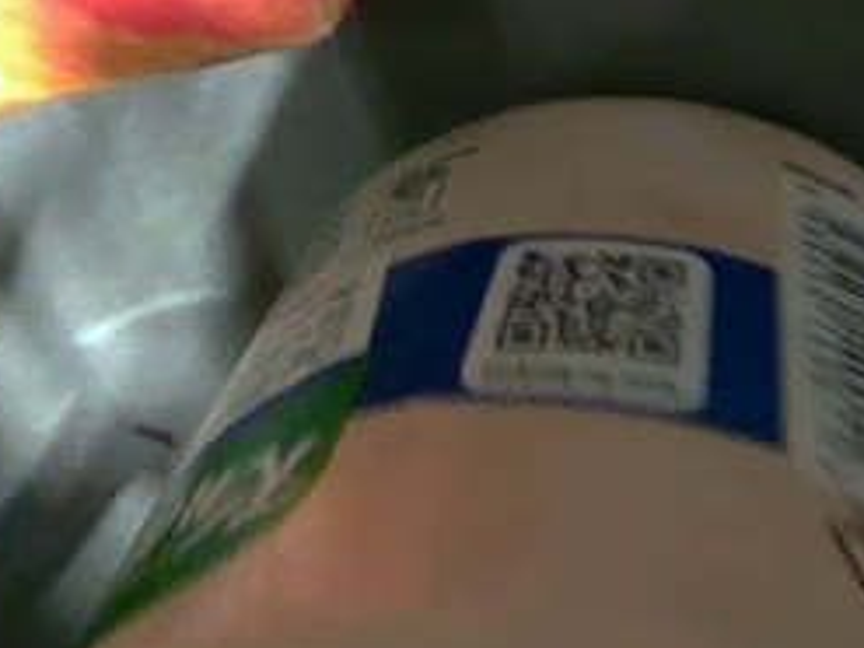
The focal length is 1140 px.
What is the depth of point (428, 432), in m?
0.066
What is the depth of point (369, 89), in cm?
10.2
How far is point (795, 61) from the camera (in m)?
0.092
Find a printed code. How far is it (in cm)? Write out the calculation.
Position in the image: (596, 302)
Edge pixels: (485, 312), (705, 331)
Apparent size = sqrt((705 - 485)**2 + (331 - 312)**2) = 221 px
Real size ~ 1.4 cm
Distance = focal length * real size / apparent size = 1140 * 1.4 / 221 = 7.2 cm
